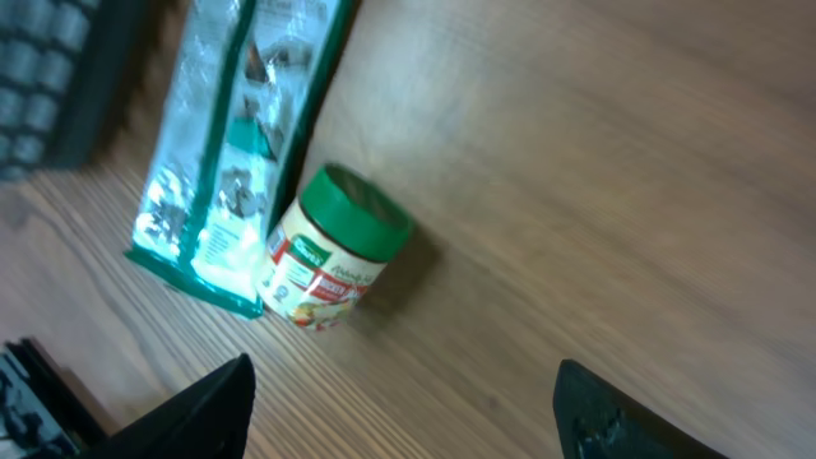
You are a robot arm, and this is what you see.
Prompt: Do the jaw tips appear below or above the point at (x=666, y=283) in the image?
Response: Below.

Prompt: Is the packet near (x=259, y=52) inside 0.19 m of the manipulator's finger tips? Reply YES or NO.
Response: NO.

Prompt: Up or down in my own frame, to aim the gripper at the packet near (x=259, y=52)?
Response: Up.

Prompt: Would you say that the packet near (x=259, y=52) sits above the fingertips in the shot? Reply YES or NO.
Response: YES.

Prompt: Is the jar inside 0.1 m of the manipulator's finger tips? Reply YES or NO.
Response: NO.

